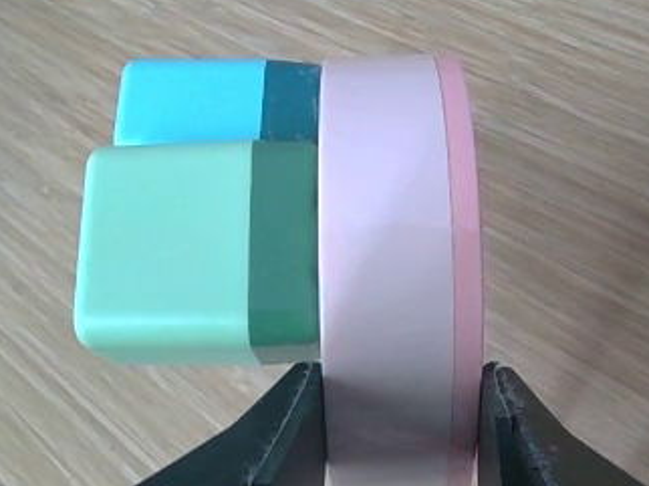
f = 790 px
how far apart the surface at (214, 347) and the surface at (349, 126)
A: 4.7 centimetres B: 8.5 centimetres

A

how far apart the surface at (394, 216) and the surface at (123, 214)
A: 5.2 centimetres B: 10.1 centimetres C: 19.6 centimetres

A

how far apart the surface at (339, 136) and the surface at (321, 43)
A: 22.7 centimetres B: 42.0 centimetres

A

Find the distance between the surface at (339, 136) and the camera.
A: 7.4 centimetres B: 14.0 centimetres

B

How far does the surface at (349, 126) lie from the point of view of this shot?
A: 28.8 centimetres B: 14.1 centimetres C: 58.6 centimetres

B

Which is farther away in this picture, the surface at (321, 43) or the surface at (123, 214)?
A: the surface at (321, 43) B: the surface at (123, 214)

A

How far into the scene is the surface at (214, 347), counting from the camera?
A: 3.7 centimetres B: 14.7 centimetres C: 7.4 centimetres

B

